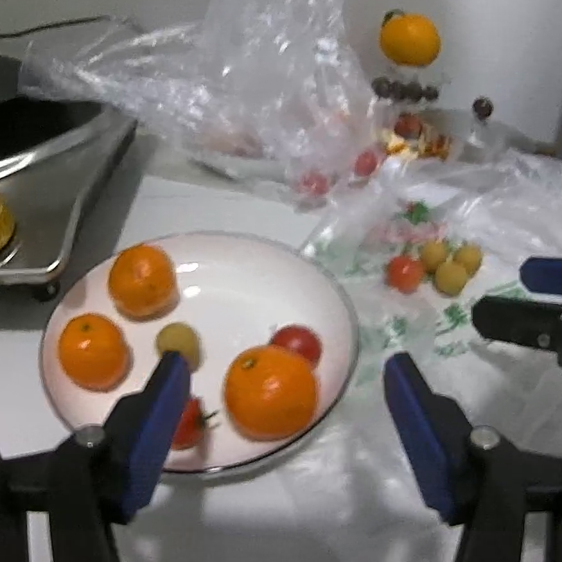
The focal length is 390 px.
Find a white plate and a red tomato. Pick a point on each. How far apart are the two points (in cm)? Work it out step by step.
White plate: pixel (241, 285), depth ≈ 26.7 cm
Red tomato: pixel (294, 338), depth ≈ 20.4 cm
Difference across the image ≈ 4.2 cm
Depth difference = 26.7 − 20.4 = 6.3 cm
Distance = √(difference across the image² + depth difference²) = √(4.2² + 6.3²) = 7.6 cm
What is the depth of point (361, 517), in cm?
15.0
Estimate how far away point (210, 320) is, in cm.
24.6
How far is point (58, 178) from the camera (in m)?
0.246
